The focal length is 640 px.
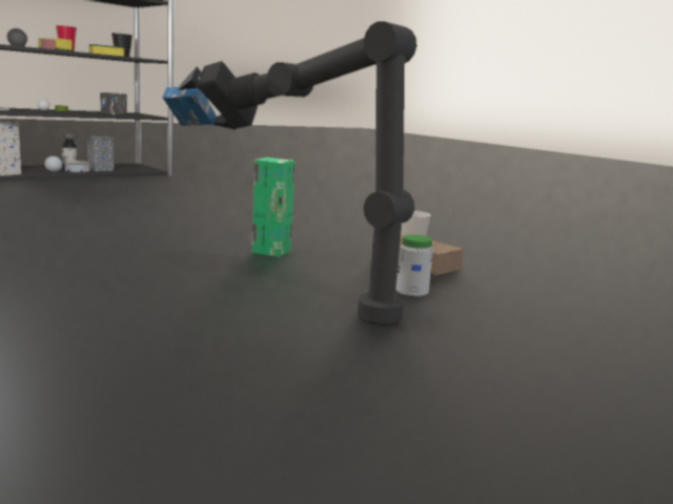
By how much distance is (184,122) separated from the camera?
130.8 cm

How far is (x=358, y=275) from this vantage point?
4.389 feet

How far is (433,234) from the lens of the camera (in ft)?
5.895

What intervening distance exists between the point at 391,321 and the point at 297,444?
406 mm

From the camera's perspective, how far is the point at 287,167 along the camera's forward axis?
55.91 inches

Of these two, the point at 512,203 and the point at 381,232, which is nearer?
the point at 381,232

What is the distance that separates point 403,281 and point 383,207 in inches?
9.46

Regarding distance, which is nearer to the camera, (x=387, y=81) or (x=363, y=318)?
(x=387, y=81)

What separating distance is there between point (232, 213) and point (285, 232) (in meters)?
0.483

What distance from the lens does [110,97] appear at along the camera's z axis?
8.020 ft

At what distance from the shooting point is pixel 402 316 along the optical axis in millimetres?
1076

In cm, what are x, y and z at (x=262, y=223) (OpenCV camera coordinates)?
(-16.6, -6.5, 144.2)

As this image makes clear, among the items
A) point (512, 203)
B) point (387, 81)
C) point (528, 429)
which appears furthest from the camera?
point (512, 203)

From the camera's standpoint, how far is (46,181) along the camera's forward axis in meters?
2.243

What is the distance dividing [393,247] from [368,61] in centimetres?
30.1

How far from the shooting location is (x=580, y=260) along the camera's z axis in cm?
160.1

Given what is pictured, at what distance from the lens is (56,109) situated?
2444 mm

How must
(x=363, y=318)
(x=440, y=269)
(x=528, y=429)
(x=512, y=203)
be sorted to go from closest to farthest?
1. (x=528, y=429)
2. (x=363, y=318)
3. (x=440, y=269)
4. (x=512, y=203)

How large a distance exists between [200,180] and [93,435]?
1915 mm

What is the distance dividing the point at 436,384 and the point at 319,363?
0.543 feet

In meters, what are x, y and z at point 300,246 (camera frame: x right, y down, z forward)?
(-0.088, -0.014, 1.558)

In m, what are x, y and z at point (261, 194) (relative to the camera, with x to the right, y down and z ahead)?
(-0.167, -0.128, 1.428)
